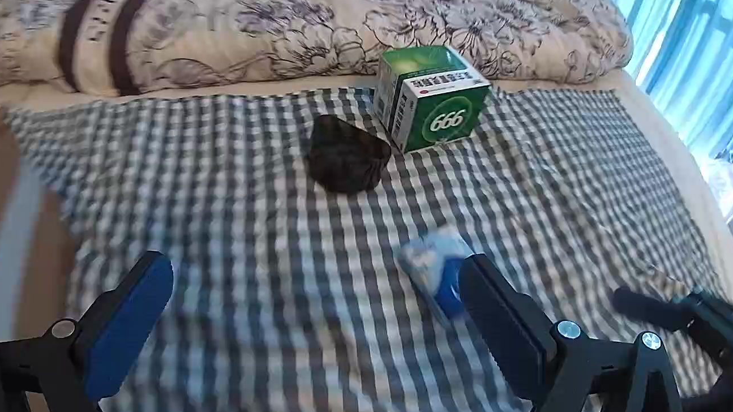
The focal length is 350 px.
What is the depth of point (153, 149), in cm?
32.6
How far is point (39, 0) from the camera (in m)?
0.37
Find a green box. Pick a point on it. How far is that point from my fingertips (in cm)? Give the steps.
Where the fingertips would meet: at (314, 247), depth ~ 13.1 cm
Green box: at (430, 97), depth ~ 29.0 cm
Forward = object depth - fingertip depth = 29.0 - 13.1 = 15.9 cm
Right of the fingertips ~ 10.1 cm
Down from the fingertips ~ -8.7 cm
Total distance = sqrt(forward**2 + right**2 + down**2) = sqrt(15.9**2 + 10.1**2 + (-8.7)**2) = 20.7 cm
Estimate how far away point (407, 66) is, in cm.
31.5
